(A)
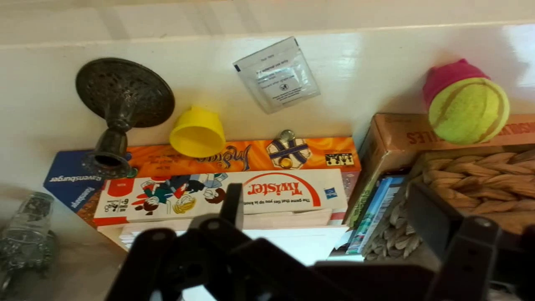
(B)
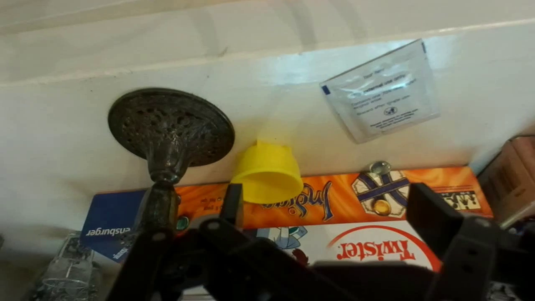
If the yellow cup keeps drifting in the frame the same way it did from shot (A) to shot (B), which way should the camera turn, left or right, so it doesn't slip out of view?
right

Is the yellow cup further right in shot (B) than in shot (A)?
yes

